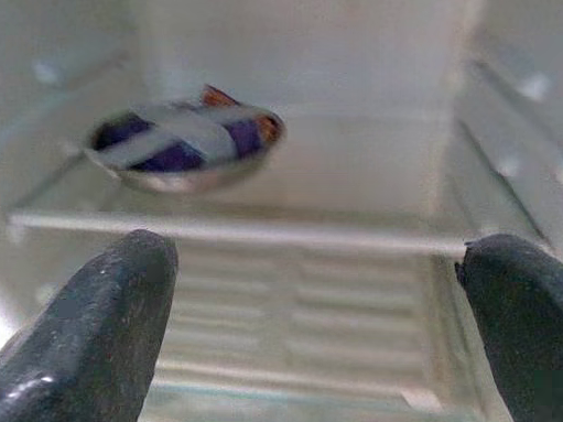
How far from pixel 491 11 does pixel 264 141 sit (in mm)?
236

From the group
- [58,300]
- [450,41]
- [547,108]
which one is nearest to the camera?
[58,300]

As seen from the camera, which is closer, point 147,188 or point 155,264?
point 155,264

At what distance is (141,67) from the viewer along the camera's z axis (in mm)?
465

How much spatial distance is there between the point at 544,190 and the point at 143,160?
0.29 m

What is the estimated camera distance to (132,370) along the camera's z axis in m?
0.07

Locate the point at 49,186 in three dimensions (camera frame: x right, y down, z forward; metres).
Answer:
(-0.179, -0.018, 0.340)

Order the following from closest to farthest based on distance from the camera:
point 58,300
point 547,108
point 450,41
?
point 58,300, point 547,108, point 450,41

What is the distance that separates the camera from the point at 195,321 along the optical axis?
43.8cm

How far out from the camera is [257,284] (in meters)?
0.48

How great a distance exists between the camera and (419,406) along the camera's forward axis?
355 mm

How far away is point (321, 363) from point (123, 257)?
0.35 meters

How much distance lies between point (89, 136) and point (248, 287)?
8.48 inches

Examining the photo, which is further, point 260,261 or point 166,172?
point 260,261

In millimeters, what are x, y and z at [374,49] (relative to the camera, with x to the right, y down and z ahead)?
(91, -159, 438)

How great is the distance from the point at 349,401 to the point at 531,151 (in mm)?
244

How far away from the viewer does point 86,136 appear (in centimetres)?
38.1

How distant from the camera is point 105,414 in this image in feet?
0.21

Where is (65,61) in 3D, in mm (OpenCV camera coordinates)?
(-172, -119, 355)

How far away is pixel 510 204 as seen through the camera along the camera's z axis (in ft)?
1.16

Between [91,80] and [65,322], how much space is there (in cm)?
37.4

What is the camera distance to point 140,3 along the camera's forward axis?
0.45 m

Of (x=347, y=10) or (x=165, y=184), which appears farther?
(x=347, y=10)
